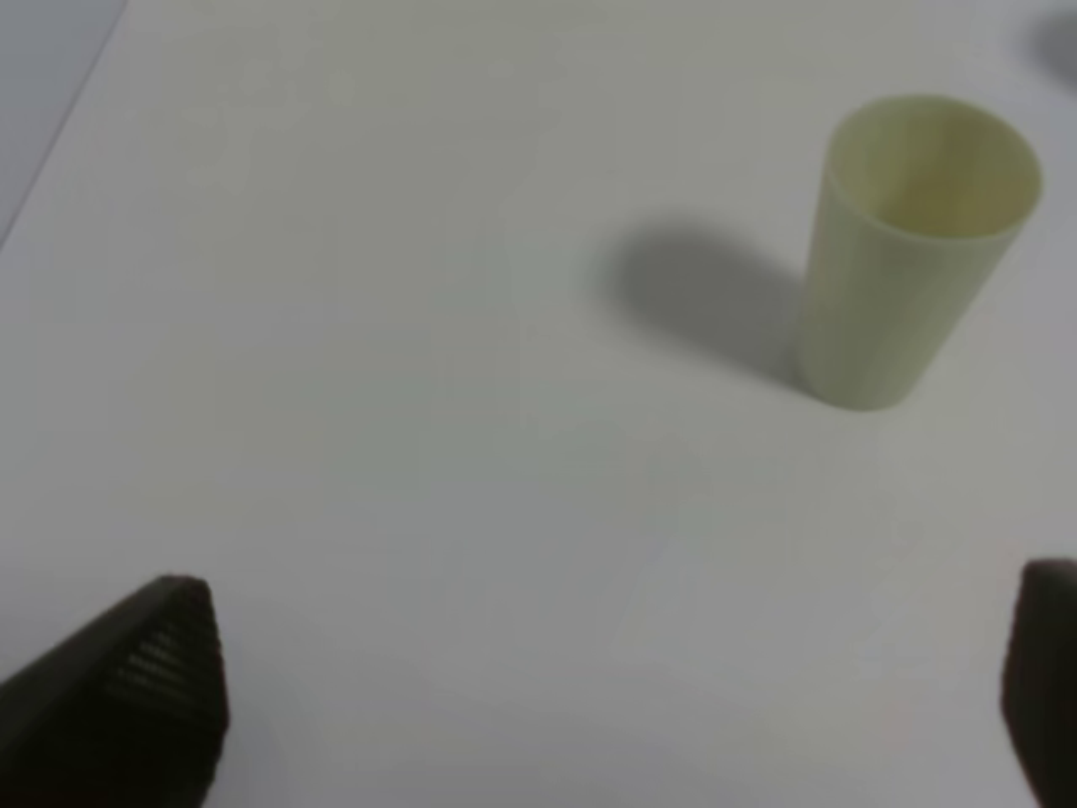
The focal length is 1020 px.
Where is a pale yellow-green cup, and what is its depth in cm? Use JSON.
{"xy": [917, 253], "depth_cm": 30.1}
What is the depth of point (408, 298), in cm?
41.8
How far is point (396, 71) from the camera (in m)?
0.494
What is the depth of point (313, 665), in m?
0.329
